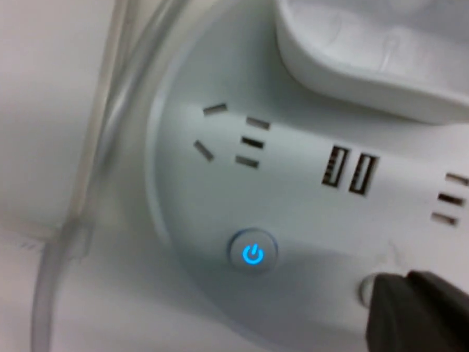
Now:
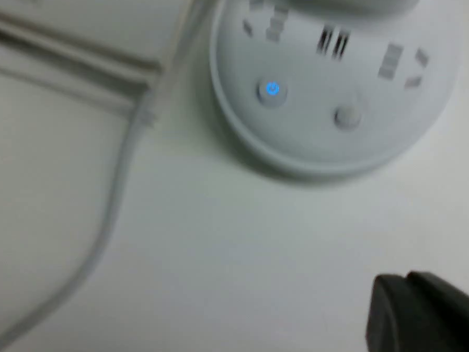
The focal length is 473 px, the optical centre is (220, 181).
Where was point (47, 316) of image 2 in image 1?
out of view
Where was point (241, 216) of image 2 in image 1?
out of view
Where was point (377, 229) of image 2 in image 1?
out of view
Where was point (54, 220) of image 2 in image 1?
out of view
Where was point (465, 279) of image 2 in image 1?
out of view
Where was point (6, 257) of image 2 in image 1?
out of view
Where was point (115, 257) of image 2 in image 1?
out of view
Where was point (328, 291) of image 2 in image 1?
out of view
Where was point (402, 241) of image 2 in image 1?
out of view
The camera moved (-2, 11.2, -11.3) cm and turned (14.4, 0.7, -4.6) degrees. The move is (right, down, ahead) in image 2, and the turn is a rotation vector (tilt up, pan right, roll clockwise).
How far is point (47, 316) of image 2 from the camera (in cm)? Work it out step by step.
Same point in image 1: out of view, so can't triangulate
Depth by eye: about 28.5 cm
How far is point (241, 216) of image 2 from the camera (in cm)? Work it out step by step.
Same point in image 1: out of view, so can't triangulate
Depth by eye: about 28.4 cm
